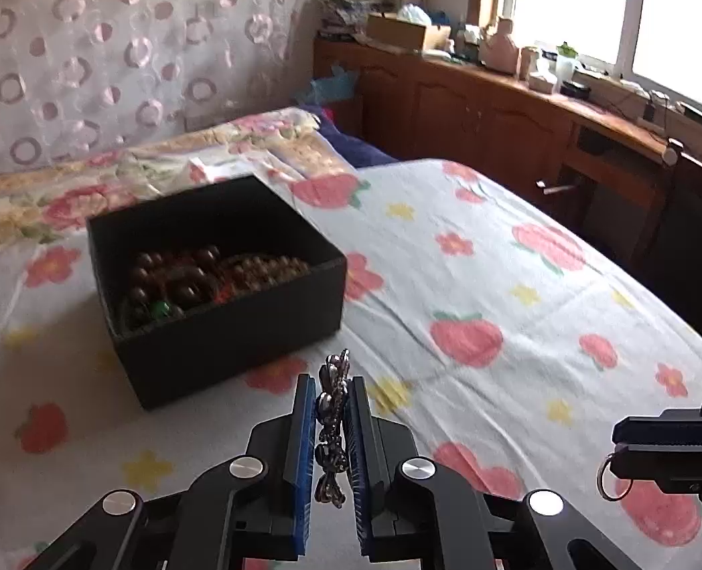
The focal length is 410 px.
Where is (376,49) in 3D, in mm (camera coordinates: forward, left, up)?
(1683, -129, 1085)

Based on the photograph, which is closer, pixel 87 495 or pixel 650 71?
pixel 87 495

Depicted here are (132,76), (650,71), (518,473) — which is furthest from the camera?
(132,76)

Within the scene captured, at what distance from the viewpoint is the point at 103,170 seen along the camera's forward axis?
1.040 m

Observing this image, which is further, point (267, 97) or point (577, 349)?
point (267, 97)

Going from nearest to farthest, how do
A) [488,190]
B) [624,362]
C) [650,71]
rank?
[624,362]
[488,190]
[650,71]

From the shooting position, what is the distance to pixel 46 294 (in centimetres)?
25.4

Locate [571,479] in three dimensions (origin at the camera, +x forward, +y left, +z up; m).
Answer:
(0.181, -0.120, -0.104)

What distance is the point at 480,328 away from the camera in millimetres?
268

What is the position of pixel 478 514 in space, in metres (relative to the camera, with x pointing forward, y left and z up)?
(0.067, -0.025, -0.043)

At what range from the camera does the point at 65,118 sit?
4.801ft

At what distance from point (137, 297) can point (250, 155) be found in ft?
3.276

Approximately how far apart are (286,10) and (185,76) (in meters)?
0.630

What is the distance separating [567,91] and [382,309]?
4.996 feet

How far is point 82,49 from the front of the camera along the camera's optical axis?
52.41 inches

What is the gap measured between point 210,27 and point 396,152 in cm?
111.0

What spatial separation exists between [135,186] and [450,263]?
936 millimetres

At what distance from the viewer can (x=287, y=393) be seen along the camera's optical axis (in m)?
0.217

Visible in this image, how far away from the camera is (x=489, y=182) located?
46.1 centimetres

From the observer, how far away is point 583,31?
1.346 metres

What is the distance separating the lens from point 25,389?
18.9 cm
